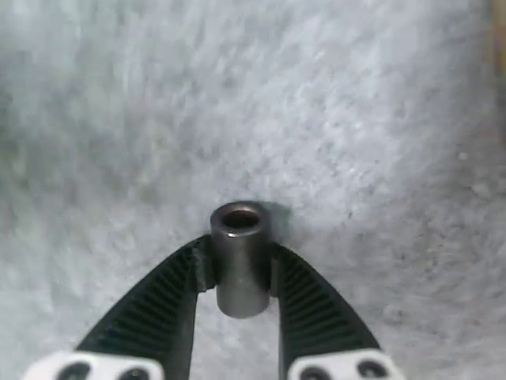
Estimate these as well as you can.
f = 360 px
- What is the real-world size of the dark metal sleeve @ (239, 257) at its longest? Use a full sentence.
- In the real world, the longest dimension of the dark metal sleeve @ (239, 257) is about 0.040 m.
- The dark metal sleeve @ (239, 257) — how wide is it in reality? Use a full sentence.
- The span of the dark metal sleeve @ (239, 257) from edge to edge is 0.018 m.
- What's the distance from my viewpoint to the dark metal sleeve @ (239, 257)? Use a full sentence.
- In this image, the depth of the dark metal sleeve @ (239, 257) is roughly 0.107 m.
